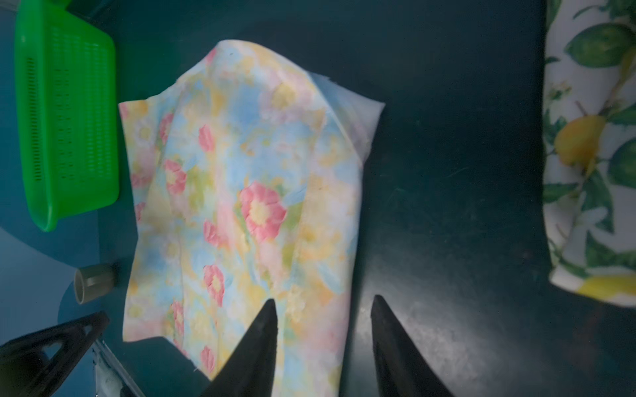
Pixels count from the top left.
The gripper, to aim squarely at the cloth located at column 248, row 146, must move in the image up.
The lateral shift required before the jaws line up with the cloth located at column 248, row 146 is 6 centimetres left.
Counting only the direction the gripper points, the cloth located at column 248, row 146 is ahead of the jaw tips by 13 centimetres.
